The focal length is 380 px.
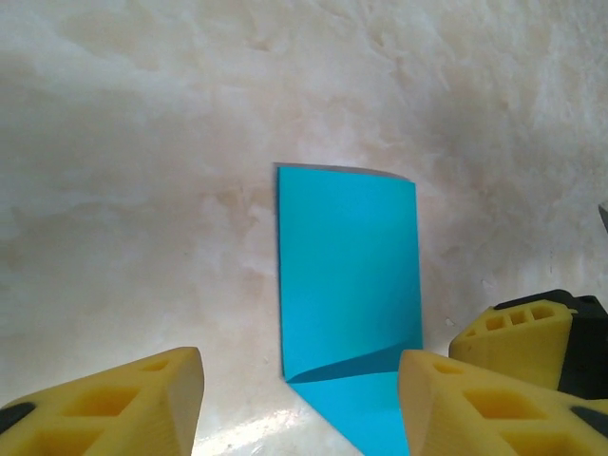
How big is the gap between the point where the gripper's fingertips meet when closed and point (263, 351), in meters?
0.08

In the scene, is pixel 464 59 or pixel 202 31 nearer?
pixel 202 31

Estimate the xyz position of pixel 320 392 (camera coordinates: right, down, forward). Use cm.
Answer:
(1.1, 7.8, 18.1)

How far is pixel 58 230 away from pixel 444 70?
257mm

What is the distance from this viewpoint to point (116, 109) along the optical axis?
0.452 feet

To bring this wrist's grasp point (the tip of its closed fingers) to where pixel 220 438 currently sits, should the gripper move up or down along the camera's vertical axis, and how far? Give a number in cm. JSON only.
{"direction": "down", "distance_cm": 5.0}

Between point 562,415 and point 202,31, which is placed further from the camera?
point 202,31

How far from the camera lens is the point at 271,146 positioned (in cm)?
17.6

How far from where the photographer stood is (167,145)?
0.15 meters

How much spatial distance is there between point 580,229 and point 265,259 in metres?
0.38

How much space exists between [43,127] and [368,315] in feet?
0.55

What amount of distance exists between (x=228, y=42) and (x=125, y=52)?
0.151 ft

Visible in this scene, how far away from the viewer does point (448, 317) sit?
24.5 centimetres

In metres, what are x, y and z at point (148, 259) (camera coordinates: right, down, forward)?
(-0.056, 0.011, 0.141)

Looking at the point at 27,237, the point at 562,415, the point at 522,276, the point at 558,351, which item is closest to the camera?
the point at 562,415

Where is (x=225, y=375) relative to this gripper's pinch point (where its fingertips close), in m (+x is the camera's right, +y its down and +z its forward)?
(-0.031, 0.026, 0.061)

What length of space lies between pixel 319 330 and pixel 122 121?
12.6 cm

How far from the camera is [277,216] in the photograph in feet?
0.57

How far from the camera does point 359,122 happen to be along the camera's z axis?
211 millimetres

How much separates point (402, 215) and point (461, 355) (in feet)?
0.28

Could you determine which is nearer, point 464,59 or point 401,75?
point 401,75

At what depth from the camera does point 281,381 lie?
0.556 feet

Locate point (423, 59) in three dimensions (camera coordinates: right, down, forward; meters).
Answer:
(0.084, -0.116, 0.250)

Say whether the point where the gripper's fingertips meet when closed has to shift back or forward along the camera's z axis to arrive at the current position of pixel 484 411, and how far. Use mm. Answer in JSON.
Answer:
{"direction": "back", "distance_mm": 21}

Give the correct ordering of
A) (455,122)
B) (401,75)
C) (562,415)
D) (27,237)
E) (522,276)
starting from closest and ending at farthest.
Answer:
(562,415) → (27,237) → (401,75) → (455,122) → (522,276)

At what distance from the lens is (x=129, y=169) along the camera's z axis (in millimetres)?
139

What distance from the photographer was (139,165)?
0.14 metres
